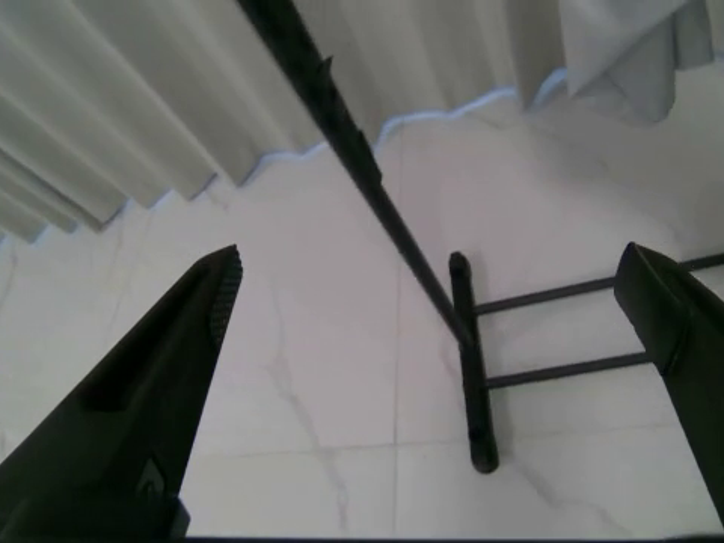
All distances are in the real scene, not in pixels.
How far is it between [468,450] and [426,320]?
0.258 m

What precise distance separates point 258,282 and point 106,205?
0.664 metres

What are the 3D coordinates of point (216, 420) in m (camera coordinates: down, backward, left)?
(0.307, -1.027, 0.298)

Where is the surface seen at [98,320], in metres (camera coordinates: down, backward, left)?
(0.131, -1.342, 0.700)

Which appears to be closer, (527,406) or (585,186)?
(527,406)

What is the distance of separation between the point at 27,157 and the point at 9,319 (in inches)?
19.43

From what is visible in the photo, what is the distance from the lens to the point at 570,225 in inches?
36.51

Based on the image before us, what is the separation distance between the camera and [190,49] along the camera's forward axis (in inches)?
44.72

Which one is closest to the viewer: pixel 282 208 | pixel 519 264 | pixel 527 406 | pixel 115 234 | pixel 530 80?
pixel 527 406

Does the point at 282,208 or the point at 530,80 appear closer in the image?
the point at 530,80

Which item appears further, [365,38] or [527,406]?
[365,38]

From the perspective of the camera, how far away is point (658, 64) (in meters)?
0.538

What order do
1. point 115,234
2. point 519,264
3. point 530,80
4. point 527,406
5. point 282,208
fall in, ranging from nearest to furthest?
1. point 527,406
2. point 519,264
3. point 530,80
4. point 282,208
5. point 115,234

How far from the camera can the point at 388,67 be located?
1.154 meters

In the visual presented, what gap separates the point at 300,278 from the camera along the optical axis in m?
1.138

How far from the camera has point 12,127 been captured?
1.284 metres

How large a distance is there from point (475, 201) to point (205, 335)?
3.039 ft

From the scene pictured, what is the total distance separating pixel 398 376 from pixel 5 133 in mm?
1185

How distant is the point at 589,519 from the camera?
67.3 cm

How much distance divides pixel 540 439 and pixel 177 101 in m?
1.082

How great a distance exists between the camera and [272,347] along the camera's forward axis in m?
1.067

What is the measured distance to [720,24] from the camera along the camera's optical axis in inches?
36.88

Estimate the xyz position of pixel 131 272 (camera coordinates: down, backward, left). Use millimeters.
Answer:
(2, -1393, 635)
